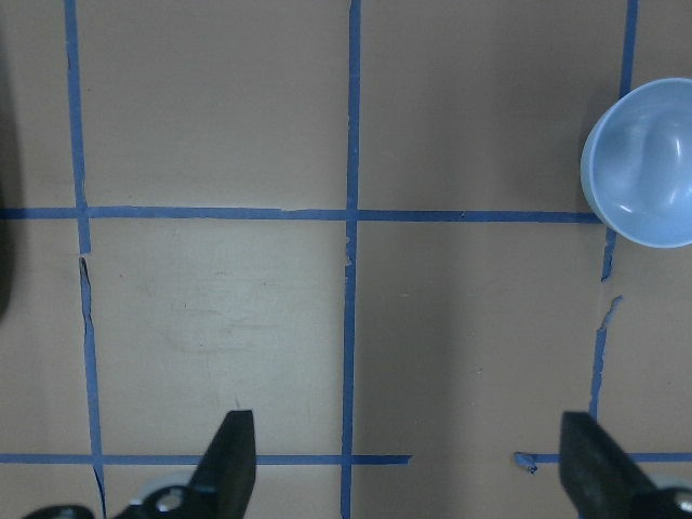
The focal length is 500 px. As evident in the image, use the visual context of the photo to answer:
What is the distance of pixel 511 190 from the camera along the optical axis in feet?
1.496

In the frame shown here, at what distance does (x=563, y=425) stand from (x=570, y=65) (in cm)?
39.2

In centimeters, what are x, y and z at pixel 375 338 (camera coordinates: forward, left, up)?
(47.5, -2.6, -7.3)

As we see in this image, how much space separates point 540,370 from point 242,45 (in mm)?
404

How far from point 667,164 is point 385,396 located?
1.093 feet

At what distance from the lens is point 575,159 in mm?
453

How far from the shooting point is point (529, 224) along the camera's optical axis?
0.461 metres

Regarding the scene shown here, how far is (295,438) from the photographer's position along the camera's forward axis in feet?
1.606

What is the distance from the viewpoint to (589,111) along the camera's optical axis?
0.447 m

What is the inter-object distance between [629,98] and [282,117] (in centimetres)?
28.3

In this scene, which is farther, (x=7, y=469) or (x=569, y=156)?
(x=7, y=469)

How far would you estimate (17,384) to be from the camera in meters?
0.475

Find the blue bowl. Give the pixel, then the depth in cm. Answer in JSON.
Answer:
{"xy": [643, 162], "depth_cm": 45.1}

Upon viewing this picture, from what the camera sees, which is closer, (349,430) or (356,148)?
(356,148)

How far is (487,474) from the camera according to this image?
50.0cm

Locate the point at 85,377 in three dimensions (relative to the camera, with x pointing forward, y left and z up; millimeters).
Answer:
(476, 249, -110)

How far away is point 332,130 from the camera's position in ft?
1.457

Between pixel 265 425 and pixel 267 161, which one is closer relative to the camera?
pixel 267 161
